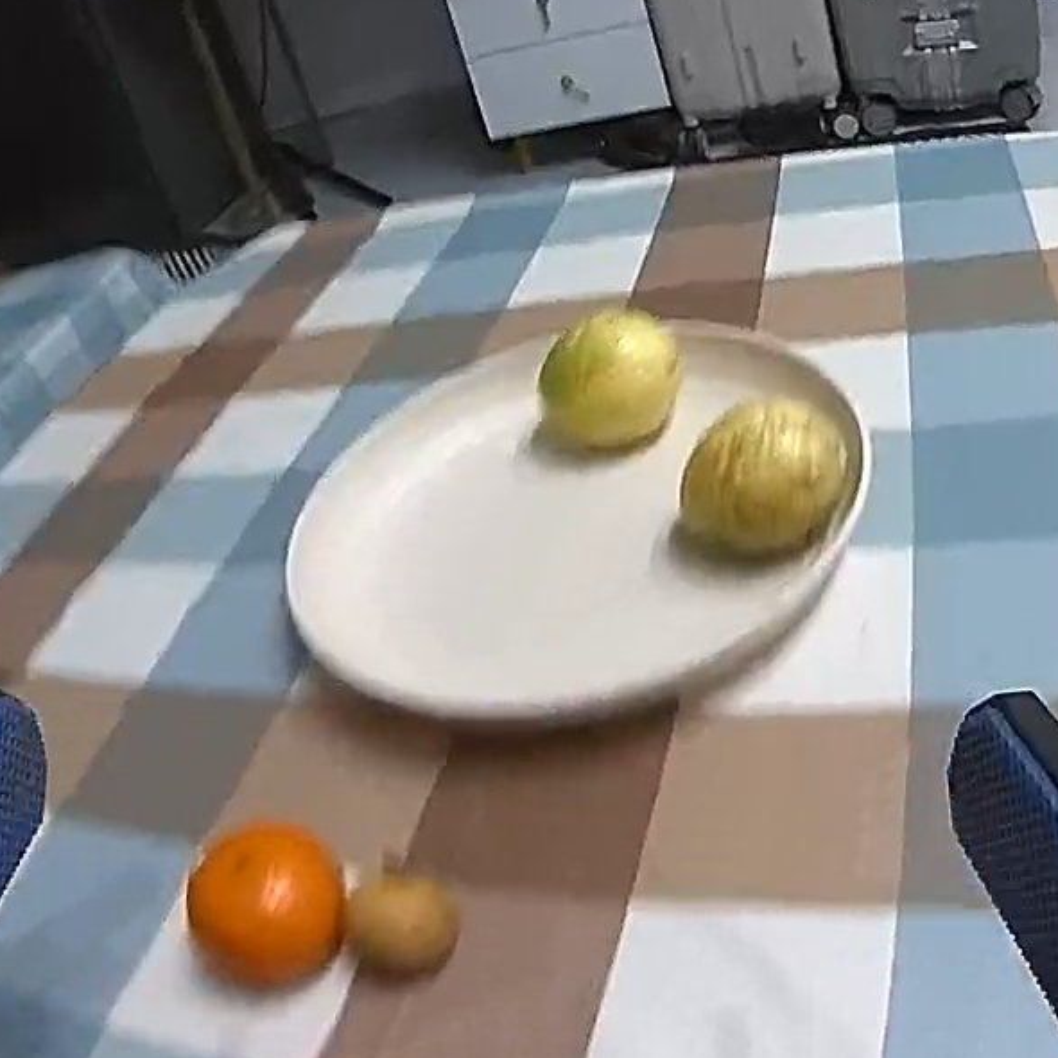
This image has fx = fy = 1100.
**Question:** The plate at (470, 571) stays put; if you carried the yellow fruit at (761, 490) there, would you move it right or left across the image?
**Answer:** Left

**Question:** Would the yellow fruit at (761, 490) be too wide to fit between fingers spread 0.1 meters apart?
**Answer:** Nope

